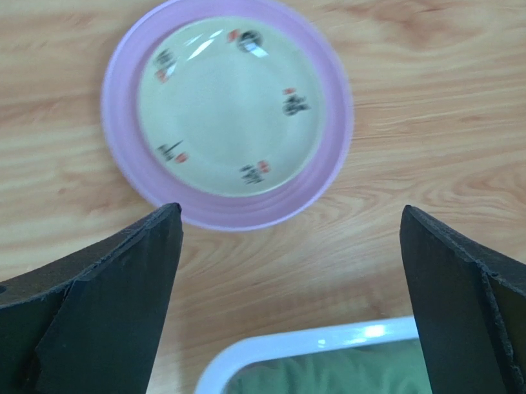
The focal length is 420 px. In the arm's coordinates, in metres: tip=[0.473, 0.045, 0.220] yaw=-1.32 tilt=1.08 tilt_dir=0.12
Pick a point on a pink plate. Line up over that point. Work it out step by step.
Pink plate: pixel (225, 214)
Where the gripper would land: (229, 234)
Error right in the image ≈ -0.006 m
Error up in the image ≈ 0.015 m
Image right, in the arm's axes = (cos(yaw), sin(yaw)) = (cos(-1.32), sin(-1.32)) = (0.248, -0.969)
Image up, in the arm's axes = (-sin(yaw), cos(yaw)) = (0.969, 0.248)
Move = error right × image right + error up × image up = -0.006 × (0.248, -0.969) + 0.015 × (0.969, 0.248) = (0.013, 0.010) m
Goal = tip + move = (0.473, 0.045) + (0.013, 0.010) = (0.486, 0.055) m
Distance to move = √(0.013² + 0.010²) = 0.016 m
Lined up to begin with (within 0.02 m)? 0.016 < 0.02, so yes
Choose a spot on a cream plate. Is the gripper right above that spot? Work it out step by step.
Cream plate: pixel (231, 104)
Where the gripper would land: (229, 234)
Error right in the image ≈ -0.004 m
Error up in the image ≈ 0.108 m
Image right, in the arm's axes = (cos(yaw), sin(yaw)) = (cos(-1.32), sin(-1.32)) = (0.248, -0.969)
Image up, in the arm's axes = (-sin(yaw), cos(yaw)) = (0.969, 0.248)
Move = error right × image right + error up × image up = -0.004 × (0.248, -0.969) + 0.108 × (0.969, 0.248) = (0.104, 0.031) m
Goal = tip + move = (0.473, 0.045) + (0.104, 0.031) = (0.577, 0.076) m
Distance to move = √(0.104² + 0.031²) = 0.109 m
Lined up (within 0.02 m)? 0.109 ≥ 0.02, so no
